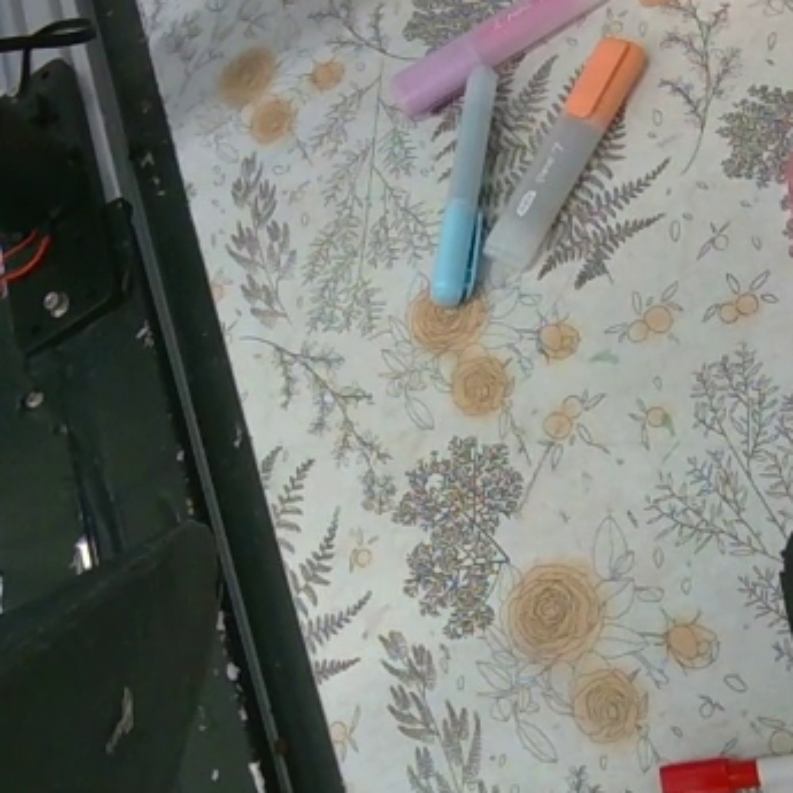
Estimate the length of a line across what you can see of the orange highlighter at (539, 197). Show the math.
Physical size ~ 12.5 cm
Opposite edges: (491, 284), (628, 42)
Apparent size = sqrt((628 - 491)**2 + (284 - 42)**2) = 278 px
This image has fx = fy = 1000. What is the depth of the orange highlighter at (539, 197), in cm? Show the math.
Depth = focal length * physical size / apparent size = 1000 * 12.5 / 278 = 45.0 cm
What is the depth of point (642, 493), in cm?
39.5
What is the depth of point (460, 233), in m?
0.447
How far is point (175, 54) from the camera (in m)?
0.592
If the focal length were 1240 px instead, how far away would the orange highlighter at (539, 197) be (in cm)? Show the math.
Depth = focal length * physical size / apparent size = 1240 * 12.5 / 278 = 55.8 cm
